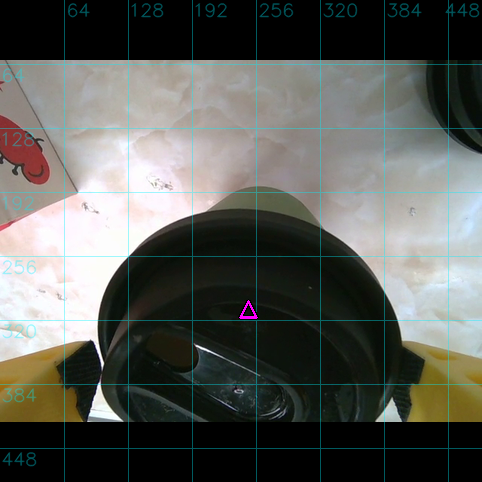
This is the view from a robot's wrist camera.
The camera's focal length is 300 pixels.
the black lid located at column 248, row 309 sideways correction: right 0.1 centimeters
